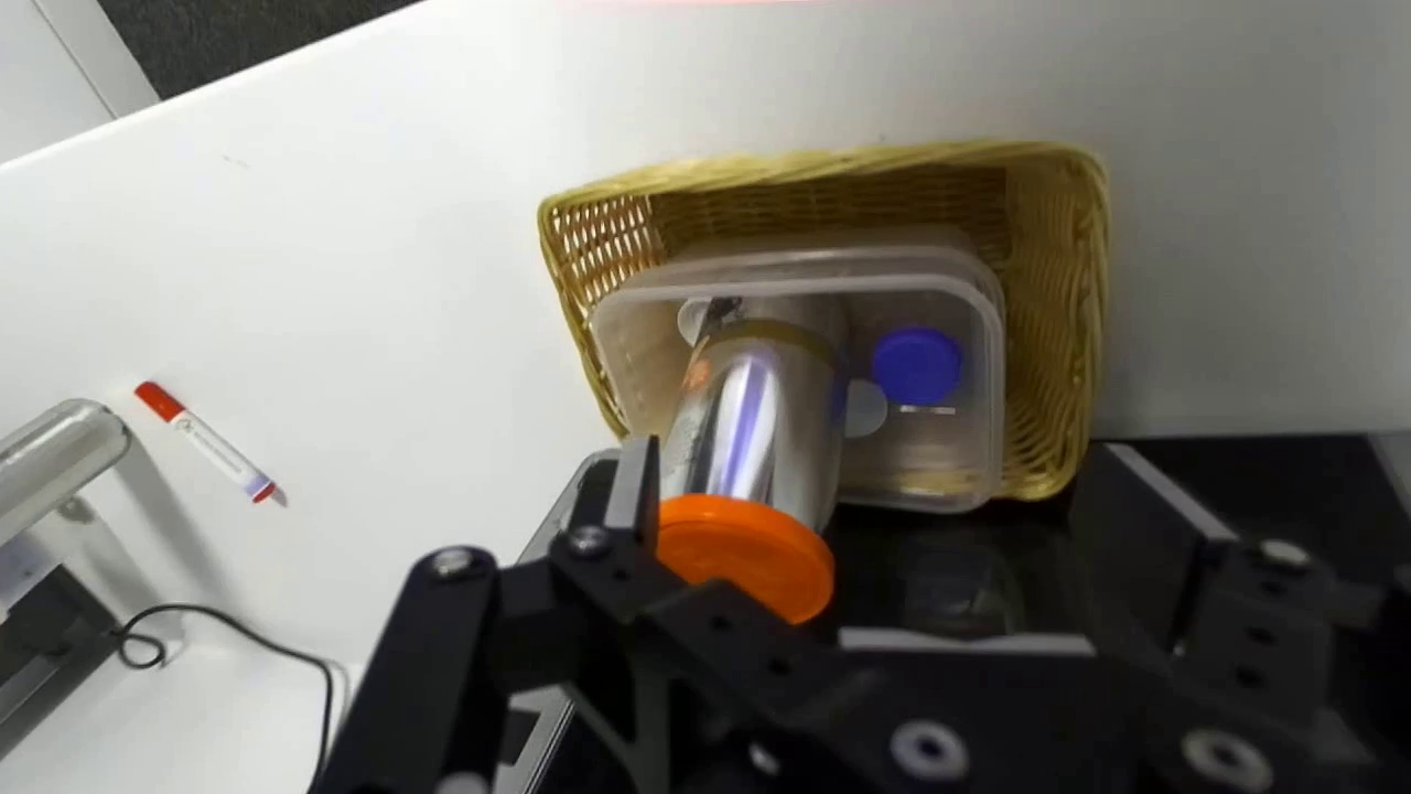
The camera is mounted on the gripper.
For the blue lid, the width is 4 centimetres.
